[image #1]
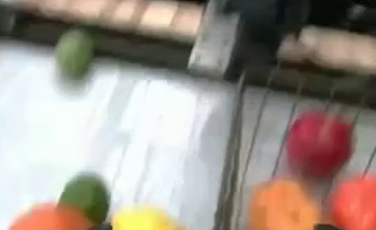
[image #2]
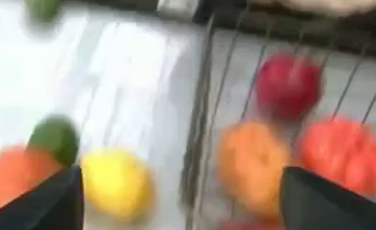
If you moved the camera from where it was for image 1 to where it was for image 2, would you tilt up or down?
down
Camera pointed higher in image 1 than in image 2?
yes
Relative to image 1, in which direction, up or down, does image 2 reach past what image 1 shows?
down
